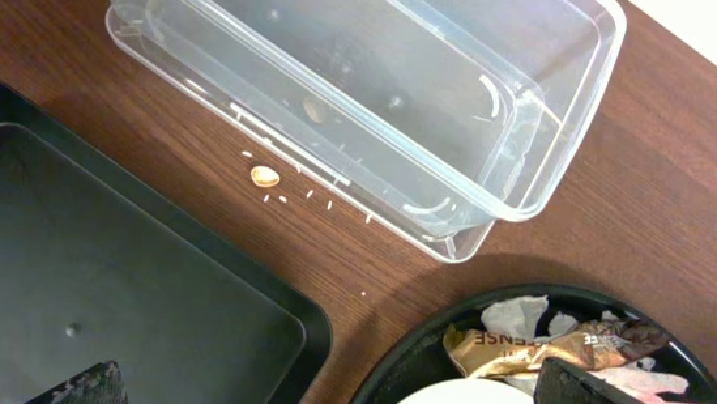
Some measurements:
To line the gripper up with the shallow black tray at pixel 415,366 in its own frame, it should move 5.8 cm right and 14.4 cm down.
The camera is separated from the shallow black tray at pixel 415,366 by 29.9 cm.
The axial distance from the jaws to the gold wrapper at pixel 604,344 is 15.2 cm.
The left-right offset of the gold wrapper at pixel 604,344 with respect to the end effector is 18.3 cm right.
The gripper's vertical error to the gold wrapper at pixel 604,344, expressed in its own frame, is 12.1 cm down.
